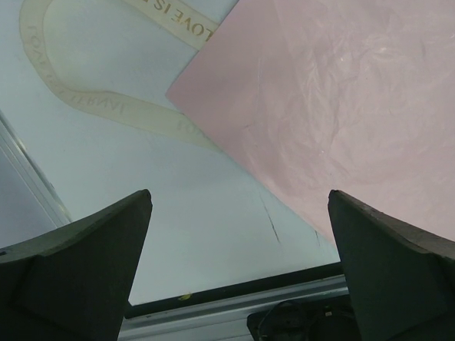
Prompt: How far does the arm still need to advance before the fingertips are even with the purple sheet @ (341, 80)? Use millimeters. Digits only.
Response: 122

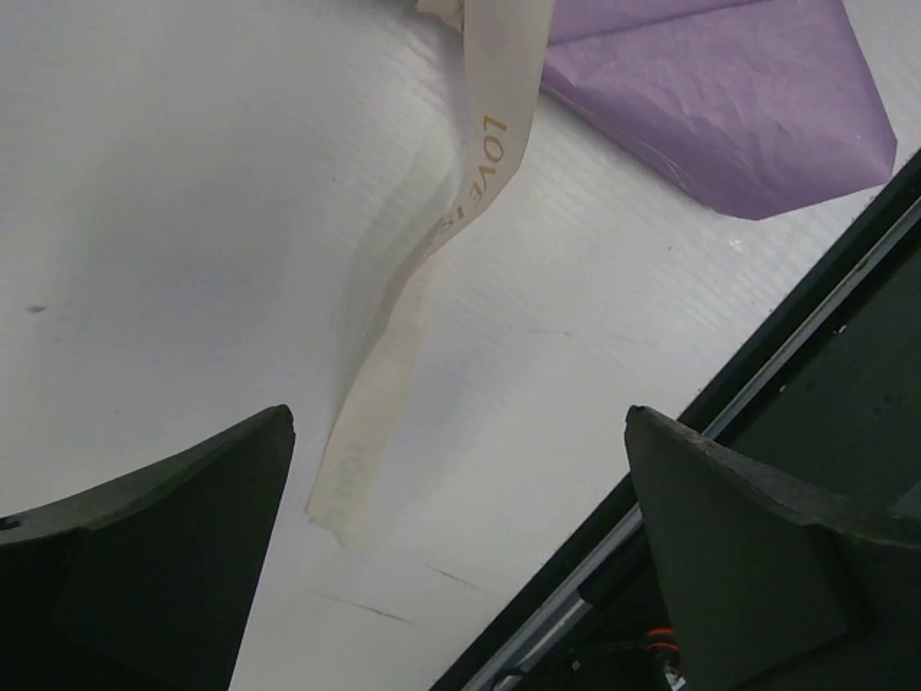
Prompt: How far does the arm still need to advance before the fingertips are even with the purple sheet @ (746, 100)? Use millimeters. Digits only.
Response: 99

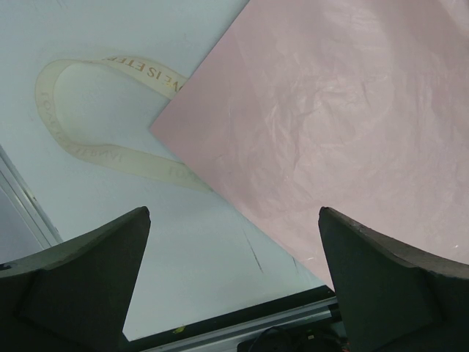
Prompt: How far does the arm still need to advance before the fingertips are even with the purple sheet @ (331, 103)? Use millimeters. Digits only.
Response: 147

